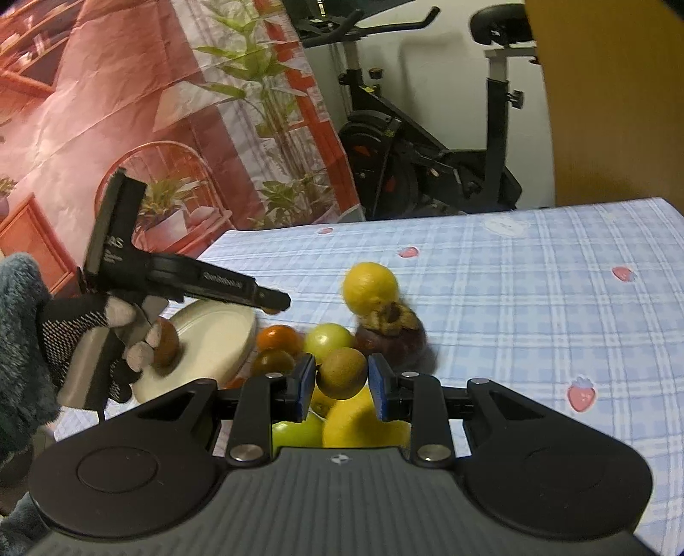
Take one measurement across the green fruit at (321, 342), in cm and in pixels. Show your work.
Real size ≈ 4.2 cm
Edge pixels: (305, 352), (346, 329)
Apparent size = √((346 − 305)² + (352 − 329)²) = 47 px
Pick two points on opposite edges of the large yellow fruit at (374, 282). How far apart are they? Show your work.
Real size ≈ 5.4 cm
Edge pixels: (343, 298), (393, 274)
Apparent size = √((393 − 343)² + (298 − 274)²) = 55 px
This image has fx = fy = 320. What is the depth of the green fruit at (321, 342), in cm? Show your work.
Depth = focal length × real size ÷ apparent size = 320 × 4.2 ÷ 47 = 28.6 cm
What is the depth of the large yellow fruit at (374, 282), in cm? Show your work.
Depth = focal length × real size ÷ apparent size = 320 × 5.4 ÷ 55 = 31.4 cm
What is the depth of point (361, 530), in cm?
3.8
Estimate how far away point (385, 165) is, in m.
1.168
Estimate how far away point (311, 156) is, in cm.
109.6
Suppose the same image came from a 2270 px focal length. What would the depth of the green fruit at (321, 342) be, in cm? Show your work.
Depth = focal length × real size ÷ apparent size = 2270 × 4.2 ÷ 47 = 202.9 cm
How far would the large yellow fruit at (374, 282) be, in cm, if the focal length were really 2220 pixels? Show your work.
Depth = focal length × real size ÷ apparent size = 2220 × 5.4 ÷ 55 = 218.0 cm
